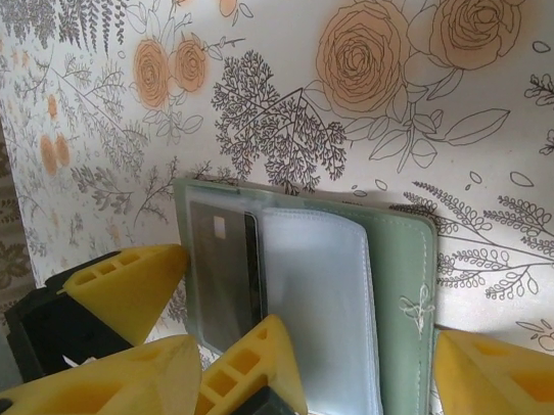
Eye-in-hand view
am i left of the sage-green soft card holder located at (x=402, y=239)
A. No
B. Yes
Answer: B.
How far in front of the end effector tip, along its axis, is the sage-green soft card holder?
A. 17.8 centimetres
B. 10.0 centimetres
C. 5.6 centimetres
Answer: C.
